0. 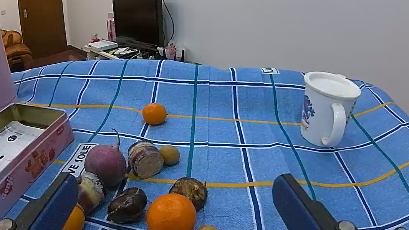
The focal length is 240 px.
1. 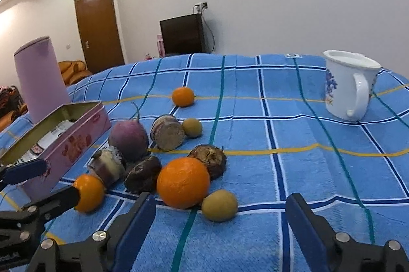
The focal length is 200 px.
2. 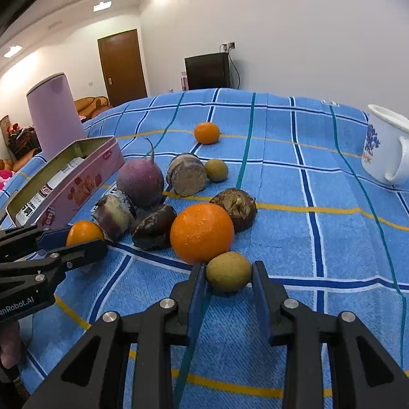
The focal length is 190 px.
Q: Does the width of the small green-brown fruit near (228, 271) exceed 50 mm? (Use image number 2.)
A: no
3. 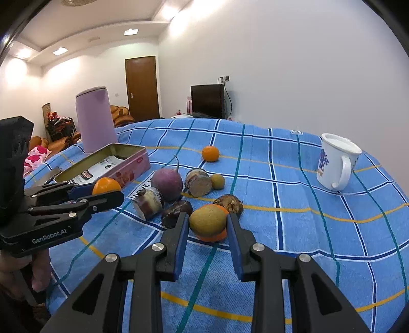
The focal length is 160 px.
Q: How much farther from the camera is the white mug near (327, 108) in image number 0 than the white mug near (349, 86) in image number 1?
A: 49 mm
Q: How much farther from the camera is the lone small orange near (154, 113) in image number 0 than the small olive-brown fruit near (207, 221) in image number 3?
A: 278 mm
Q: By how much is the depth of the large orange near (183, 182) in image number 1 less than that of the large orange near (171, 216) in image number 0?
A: 37 mm
